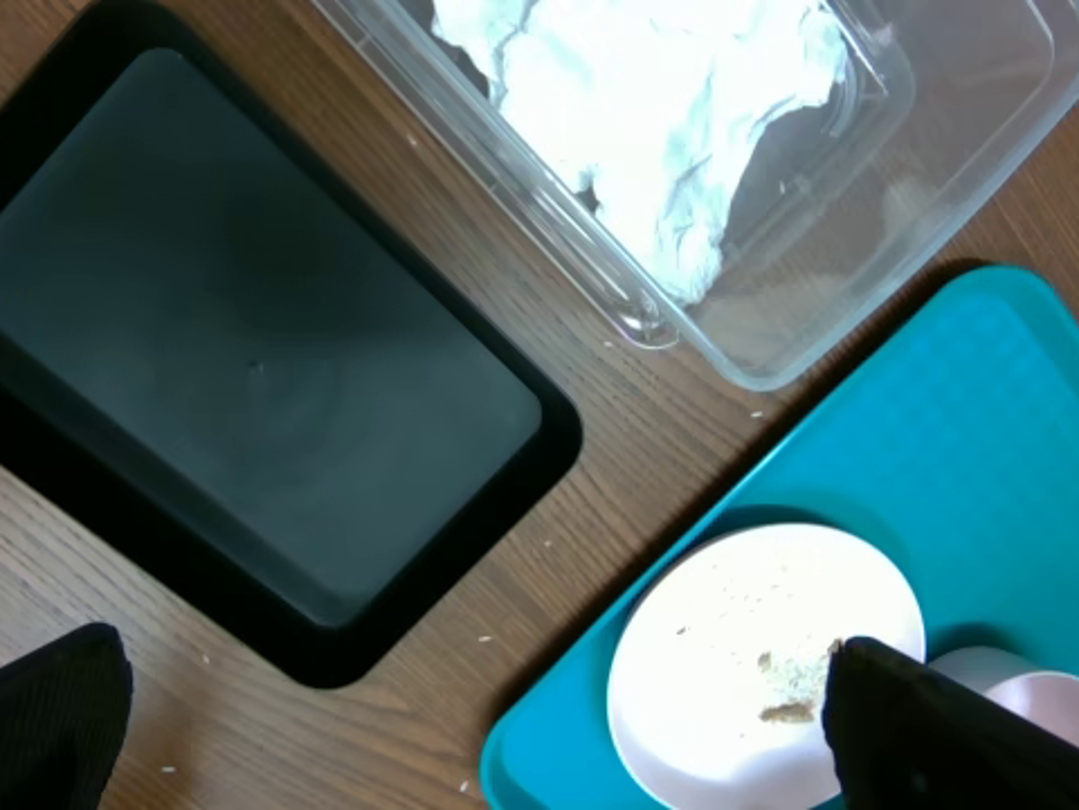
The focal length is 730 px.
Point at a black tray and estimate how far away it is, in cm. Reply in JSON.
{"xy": [142, 300], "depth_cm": 33.3}
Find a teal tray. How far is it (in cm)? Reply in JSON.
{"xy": [981, 457], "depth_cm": 41.5}
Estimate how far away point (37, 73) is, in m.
0.30
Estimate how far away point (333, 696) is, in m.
0.39
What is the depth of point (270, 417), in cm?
35.4
